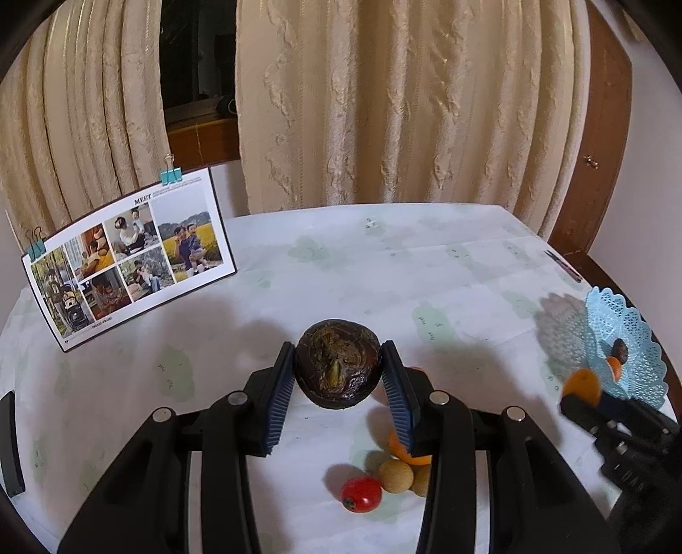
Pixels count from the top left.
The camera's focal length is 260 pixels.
I want to know how far the table @ (469, 273) is from the camera. Report lengths in centimeters. Digits only.
=> 34.2
I want to know how far the point at (146, 136) is from the camera. Report lengths in centimeters. Digits only.
=> 37.7
I want to know how far the point at (289, 190) is from the camera. Report lengths in centimeters. Digits only.
=> 62.7
I want to know how far the point at (501, 87) is from the camera. Report lengths in centimeters. Digits only.
=> 49.6
